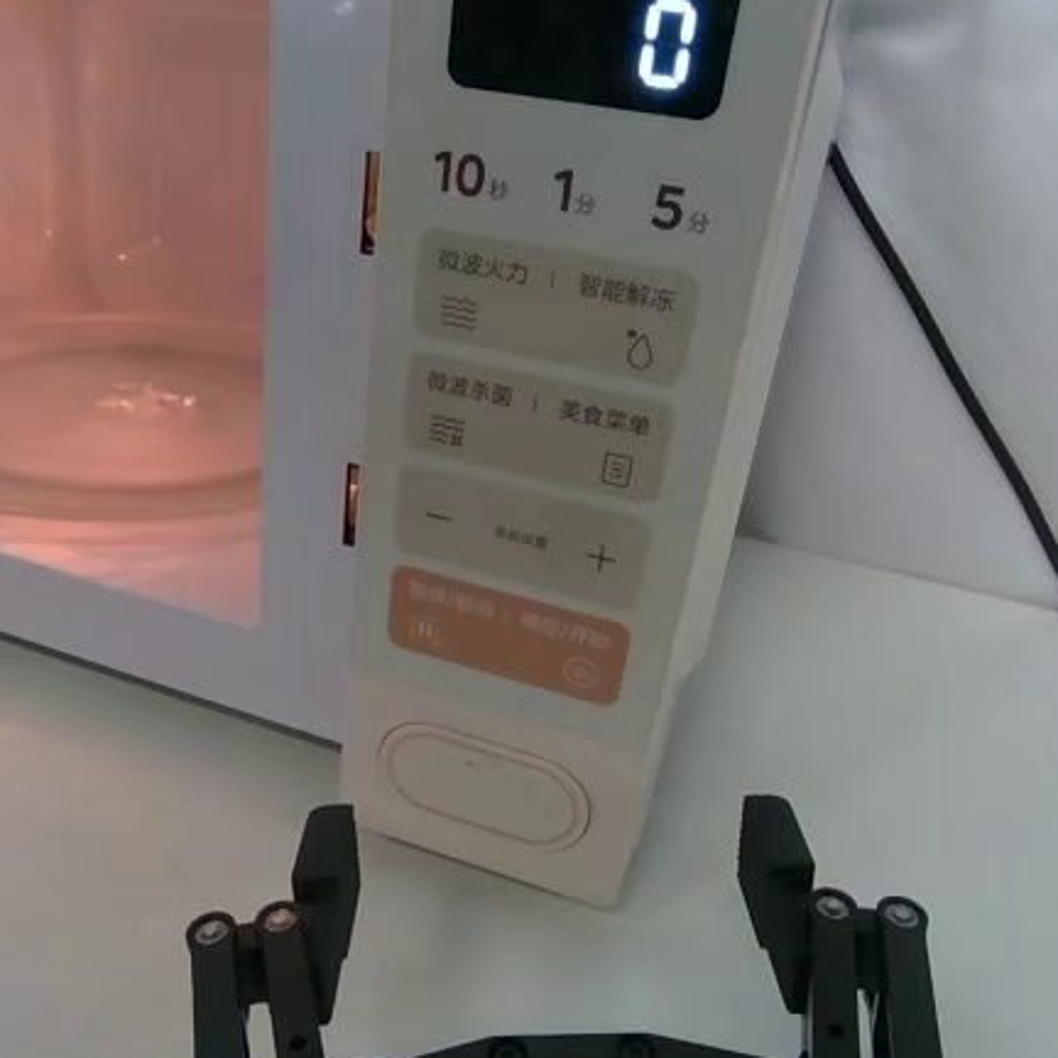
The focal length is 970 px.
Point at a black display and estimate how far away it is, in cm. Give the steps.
Position in the image: (591, 33)
Edges: (452, 16), (730, 48)
Apparent span = √((730 - 452)² + (48 - 16)²) = 280 px
Real span ≈ 5.2 cm
Distance from the camera = focal length × real span / apparent span = 970 × 5.2 / 280 = 18.0 cm
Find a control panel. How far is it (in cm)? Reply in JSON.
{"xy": [579, 407], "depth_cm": 20.1}
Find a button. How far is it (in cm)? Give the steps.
Position in the image: (483, 784)
Edges: (380, 748), (588, 821)
Apparent span = √((588 - 380)² + (821 - 748)²) = 220 px
Real span ≈ 5.7 cm
Distance from the camera = focal length × real span / apparent span = 970 × 5.7 / 220 = 25.1 cm
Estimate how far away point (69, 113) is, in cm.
54.0
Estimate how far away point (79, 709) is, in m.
0.320
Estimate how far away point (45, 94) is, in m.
0.532
